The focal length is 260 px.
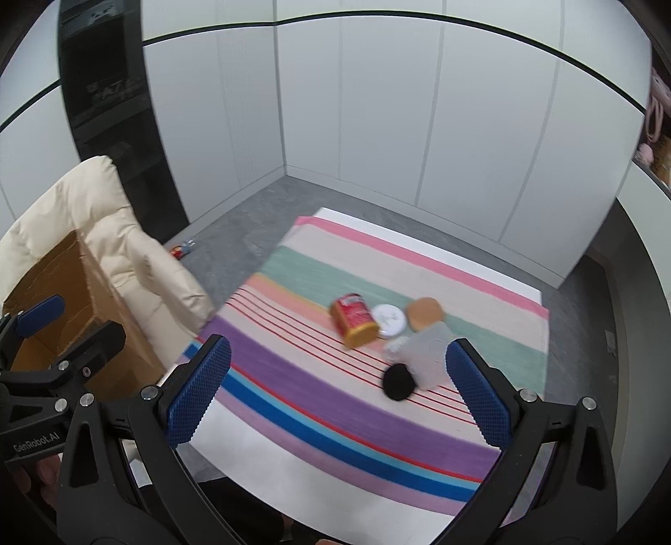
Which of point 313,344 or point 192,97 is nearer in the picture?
point 313,344

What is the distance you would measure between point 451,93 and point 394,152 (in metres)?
0.423

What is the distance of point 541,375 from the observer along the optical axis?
310 mm

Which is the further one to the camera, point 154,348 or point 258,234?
point 258,234

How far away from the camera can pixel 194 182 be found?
111.2 centimetres

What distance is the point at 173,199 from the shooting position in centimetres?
104.4

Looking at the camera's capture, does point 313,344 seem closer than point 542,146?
Yes

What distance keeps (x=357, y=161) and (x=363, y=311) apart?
1138 millimetres

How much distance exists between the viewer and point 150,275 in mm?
425

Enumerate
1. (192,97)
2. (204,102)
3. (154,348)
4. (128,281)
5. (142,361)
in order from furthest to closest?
1. (204,102)
2. (192,97)
3. (128,281)
4. (154,348)
5. (142,361)

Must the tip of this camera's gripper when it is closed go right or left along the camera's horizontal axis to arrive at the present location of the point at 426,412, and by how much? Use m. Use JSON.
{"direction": "right", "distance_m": 0.122}

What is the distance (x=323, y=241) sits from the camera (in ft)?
1.725

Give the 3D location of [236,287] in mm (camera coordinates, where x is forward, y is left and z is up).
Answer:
(1027, 422, -96)

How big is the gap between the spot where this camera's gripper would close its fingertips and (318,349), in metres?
0.256

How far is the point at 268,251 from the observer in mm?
1166

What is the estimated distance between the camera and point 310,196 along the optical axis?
1478 mm

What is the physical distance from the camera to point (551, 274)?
0.985m

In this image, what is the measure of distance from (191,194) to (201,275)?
16.68 inches

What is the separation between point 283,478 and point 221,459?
88mm

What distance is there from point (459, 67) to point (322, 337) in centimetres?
106.6

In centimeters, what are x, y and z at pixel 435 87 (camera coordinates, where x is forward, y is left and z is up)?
(82.6, -40.5, 73.1)

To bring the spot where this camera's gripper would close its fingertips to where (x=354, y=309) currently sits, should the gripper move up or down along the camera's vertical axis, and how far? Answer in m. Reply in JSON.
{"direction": "down", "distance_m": 0.026}

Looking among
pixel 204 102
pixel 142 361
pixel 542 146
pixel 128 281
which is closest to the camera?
pixel 142 361

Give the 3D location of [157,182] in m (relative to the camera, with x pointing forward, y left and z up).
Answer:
(0.928, 0.815, 0.373)

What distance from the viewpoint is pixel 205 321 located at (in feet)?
1.277

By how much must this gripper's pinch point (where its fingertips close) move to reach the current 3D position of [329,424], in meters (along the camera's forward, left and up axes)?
(0.161, 0.011, -0.173)

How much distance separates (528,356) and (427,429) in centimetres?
22.9
